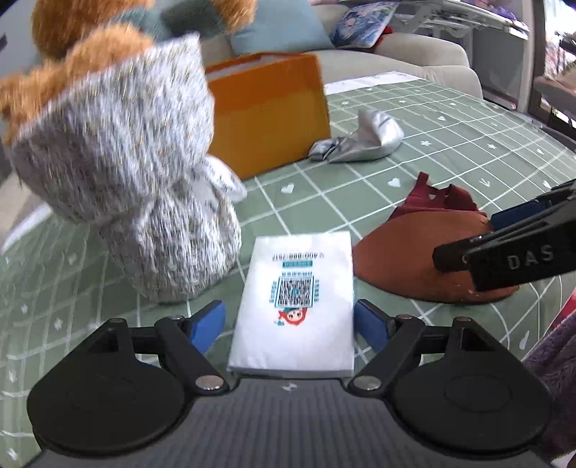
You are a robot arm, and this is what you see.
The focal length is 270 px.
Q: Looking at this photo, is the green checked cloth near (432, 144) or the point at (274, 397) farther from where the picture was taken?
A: The green checked cloth near (432, 144)
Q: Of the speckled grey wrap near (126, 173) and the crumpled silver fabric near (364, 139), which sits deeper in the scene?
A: The crumpled silver fabric
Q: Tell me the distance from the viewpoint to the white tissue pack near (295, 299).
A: 5.6 inches
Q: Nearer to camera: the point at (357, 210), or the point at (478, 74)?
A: The point at (357, 210)
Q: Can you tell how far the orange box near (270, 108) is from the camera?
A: 9.7 inches
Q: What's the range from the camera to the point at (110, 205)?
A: 4.5 inches
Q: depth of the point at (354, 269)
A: 7.2 inches
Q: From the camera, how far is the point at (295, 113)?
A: 10.2 inches
